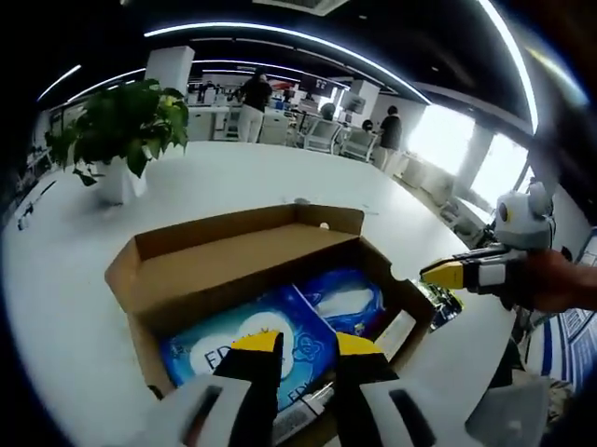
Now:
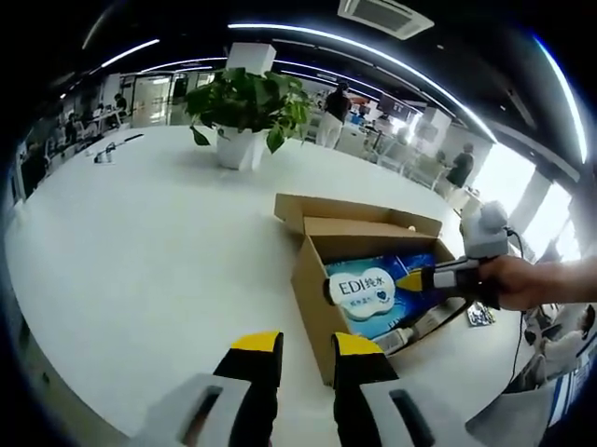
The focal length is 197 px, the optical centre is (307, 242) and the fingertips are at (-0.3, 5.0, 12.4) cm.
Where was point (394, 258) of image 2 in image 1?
[289, 289]
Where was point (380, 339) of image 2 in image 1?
[279, 419]
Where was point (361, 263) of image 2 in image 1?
[235, 313]
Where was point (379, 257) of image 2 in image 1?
[262, 296]
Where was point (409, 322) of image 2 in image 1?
[324, 380]
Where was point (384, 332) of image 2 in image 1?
[283, 410]
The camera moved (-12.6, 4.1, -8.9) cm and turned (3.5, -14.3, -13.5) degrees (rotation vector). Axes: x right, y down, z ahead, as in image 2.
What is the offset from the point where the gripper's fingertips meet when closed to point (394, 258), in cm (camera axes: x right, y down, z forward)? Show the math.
Match in image 1: (289, 289)
Lens distortion: too large to triangulate
Depth by eye: about 30.7 cm
Right of the camera: about 14.5 cm
Down from the camera: about 2.7 cm
Offset = (right, down, depth) - fingertips = (14.5, 2.7, 30.7) - (-0.3, 5.0, 12.4) = (14.8, -2.3, 18.3) cm
Between the fingers? no
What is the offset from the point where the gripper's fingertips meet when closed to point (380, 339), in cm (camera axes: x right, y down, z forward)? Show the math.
Match in image 1: (279, 419)
Lens distortion: too large to triangulate
Depth by eye: about 21.2 cm
Right of the camera: about 9.1 cm
Down from the camera: about 12.1 cm
Offset = (right, down, depth) - fingertips = (9.1, 12.1, 21.2) - (-0.3, 5.0, 12.4) = (9.4, 7.1, 8.8) cm
Between the fingers? no
